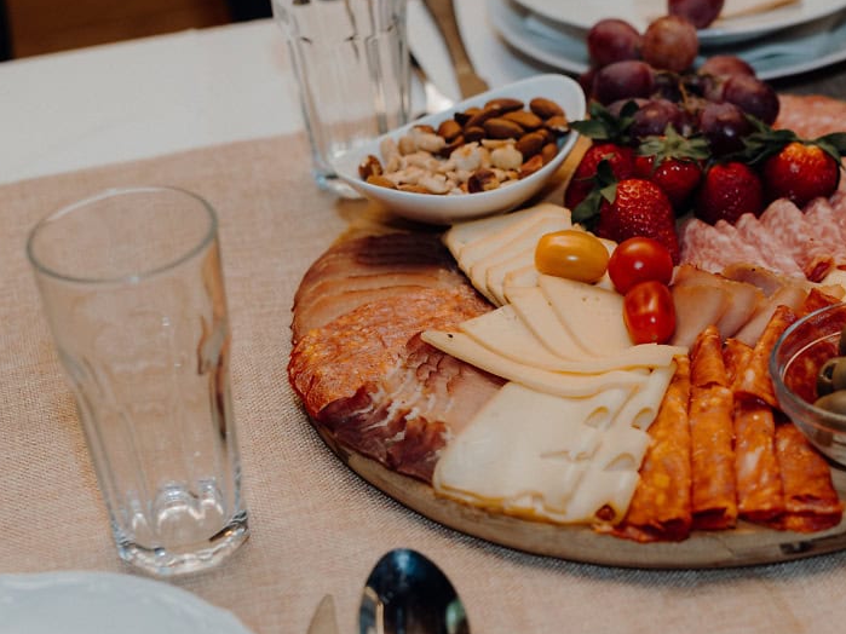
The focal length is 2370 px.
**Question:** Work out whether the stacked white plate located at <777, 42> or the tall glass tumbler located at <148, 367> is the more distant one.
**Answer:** The stacked white plate

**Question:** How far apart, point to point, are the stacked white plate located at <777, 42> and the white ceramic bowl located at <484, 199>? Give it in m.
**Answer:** 0.265 metres

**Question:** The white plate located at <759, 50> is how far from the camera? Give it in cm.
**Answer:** 139.7 centimetres

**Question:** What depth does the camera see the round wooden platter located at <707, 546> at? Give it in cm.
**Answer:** 102.3 centimetres

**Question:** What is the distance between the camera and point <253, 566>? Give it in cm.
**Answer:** 103.6 centimetres

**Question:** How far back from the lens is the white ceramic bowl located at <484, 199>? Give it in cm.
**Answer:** 121.4 centimetres

